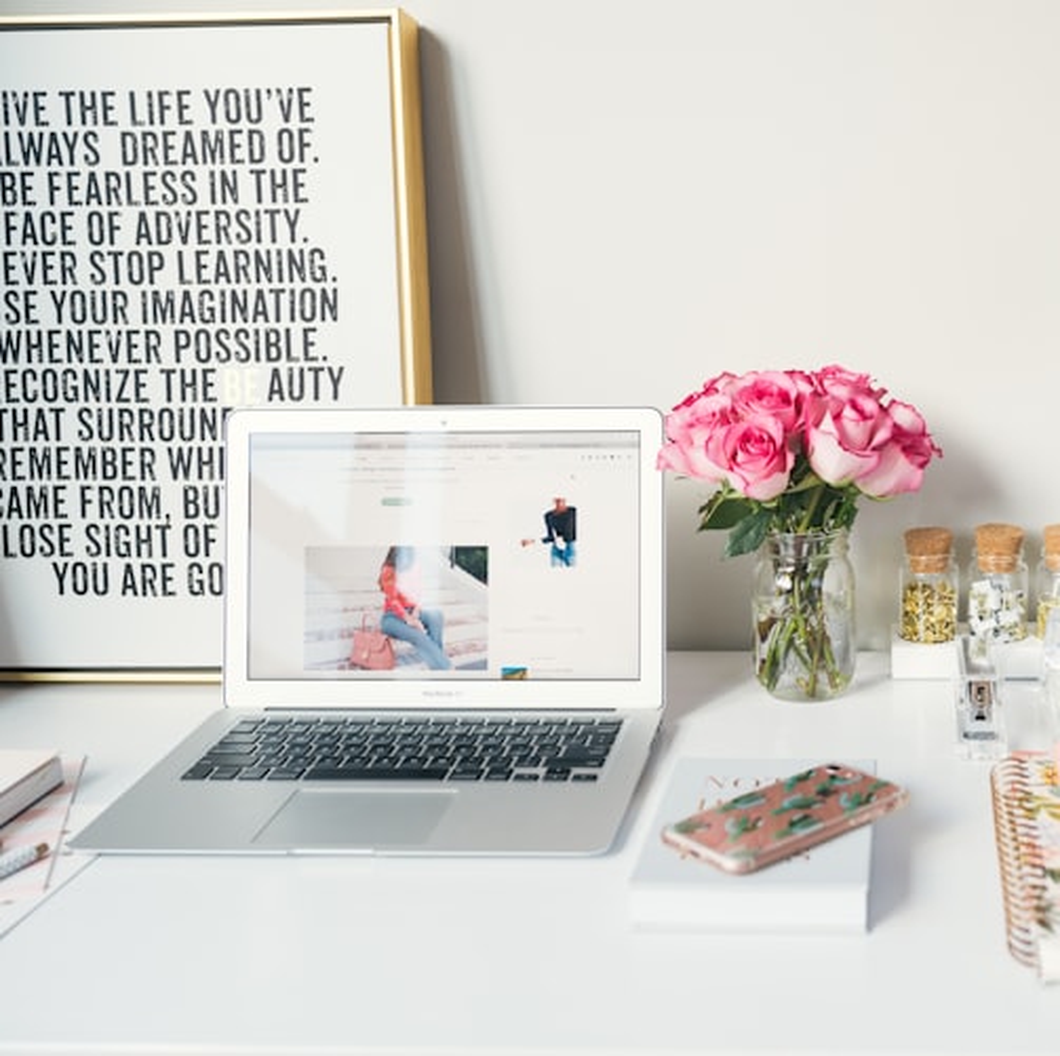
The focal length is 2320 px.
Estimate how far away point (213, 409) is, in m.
1.756
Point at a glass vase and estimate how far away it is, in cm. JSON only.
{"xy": [803, 616], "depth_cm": 165.5}
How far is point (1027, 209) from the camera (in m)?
1.708
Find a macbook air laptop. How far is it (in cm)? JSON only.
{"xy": [447, 622], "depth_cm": 164.4}
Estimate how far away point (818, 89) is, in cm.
171.0
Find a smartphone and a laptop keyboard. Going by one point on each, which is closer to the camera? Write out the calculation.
Smartphone: pixel (784, 816), depth ≈ 135.5 cm
Laptop keyboard: pixel (411, 751), depth ≈ 154.0 cm
Comparison: 135.5 < 154.0
Closer: smartphone
